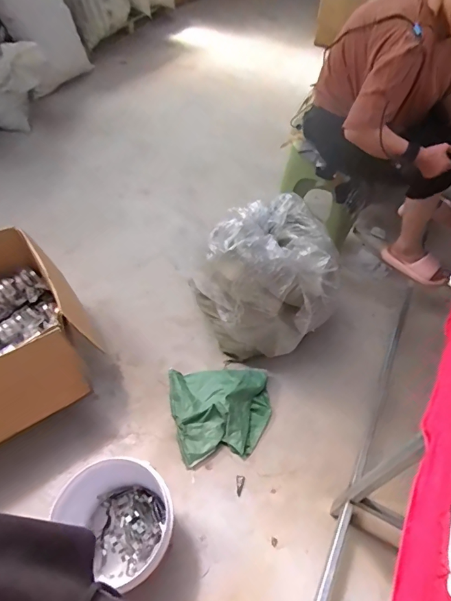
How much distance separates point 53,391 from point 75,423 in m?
0.23

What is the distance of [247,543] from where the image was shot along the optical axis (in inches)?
42.68

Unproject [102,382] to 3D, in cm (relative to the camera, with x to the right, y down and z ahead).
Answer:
(-44.0, 29.2, 139.6)

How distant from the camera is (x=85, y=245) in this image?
1.80m

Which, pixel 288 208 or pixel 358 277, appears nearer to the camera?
pixel 288 208

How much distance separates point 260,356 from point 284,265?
462 millimetres

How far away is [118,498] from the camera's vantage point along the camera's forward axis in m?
1.08

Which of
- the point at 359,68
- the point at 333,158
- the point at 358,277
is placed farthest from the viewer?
the point at 358,277

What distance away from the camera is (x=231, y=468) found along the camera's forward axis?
1.18 meters

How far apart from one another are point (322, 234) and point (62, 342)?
2.850 feet

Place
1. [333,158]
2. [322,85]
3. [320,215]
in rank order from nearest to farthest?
[322,85] < [333,158] < [320,215]

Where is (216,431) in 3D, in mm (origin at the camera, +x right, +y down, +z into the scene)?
(-27, 410, 1225)

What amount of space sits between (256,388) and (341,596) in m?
0.59

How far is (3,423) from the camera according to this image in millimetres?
1069

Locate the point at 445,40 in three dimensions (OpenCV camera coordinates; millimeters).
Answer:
(627, -741, 1117)

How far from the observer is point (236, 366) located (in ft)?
4.63

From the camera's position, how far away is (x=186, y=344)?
57.39 inches

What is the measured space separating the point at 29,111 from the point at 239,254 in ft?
6.84

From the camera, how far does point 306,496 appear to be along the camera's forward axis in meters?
1.13

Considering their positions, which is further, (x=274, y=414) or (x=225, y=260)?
(x=274, y=414)

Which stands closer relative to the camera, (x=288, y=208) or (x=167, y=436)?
(x=167, y=436)

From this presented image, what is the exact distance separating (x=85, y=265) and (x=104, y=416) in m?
0.71

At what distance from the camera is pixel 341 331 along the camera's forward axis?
1.60 meters
